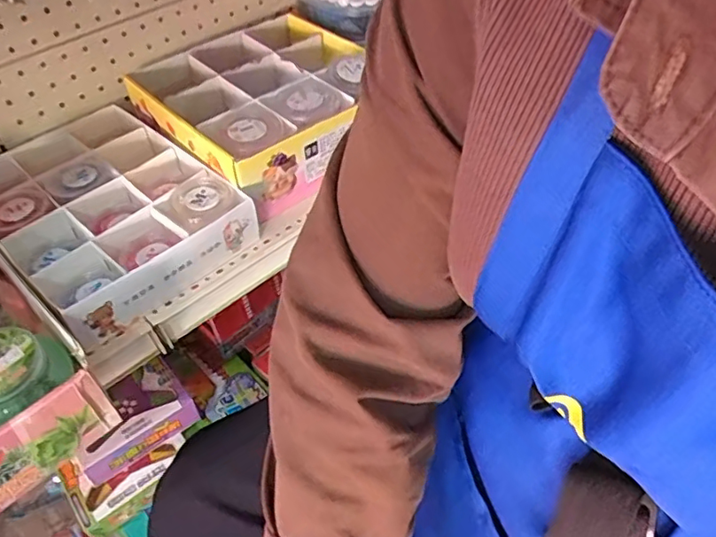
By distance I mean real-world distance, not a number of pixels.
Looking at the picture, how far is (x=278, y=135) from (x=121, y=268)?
20.4 centimetres

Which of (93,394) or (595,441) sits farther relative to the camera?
(93,394)

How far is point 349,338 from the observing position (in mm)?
277

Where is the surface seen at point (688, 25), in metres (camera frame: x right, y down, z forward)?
(0.078, -0.057, 0.134)

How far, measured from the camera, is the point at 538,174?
195 mm

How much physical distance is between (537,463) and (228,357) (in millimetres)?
586

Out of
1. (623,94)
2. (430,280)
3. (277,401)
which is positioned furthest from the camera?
(277,401)

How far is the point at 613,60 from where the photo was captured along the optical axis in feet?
0.460

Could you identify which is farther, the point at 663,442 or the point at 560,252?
the point at 560,252

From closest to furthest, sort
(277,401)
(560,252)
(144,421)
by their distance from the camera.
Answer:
1. (560,252)
2. (277,401)
3. (144,421)

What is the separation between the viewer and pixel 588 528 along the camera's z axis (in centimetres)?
24.7

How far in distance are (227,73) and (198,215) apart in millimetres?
216

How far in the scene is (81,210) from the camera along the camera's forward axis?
601 mm

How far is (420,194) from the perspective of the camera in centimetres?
24.5

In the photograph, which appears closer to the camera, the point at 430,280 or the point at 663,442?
the point at 663,442

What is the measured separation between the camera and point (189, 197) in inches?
22.64

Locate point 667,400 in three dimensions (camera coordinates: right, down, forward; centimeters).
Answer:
(9.0, 3.9, 16.6)

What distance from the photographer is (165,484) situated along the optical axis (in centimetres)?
54.7

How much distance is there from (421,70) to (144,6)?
1.935 ft

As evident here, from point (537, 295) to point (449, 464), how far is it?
0.194 meters

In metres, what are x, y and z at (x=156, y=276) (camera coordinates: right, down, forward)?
(-0.185, 0.007, 0.525)

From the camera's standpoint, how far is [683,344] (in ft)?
0.513

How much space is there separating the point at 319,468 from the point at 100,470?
1.524 ft
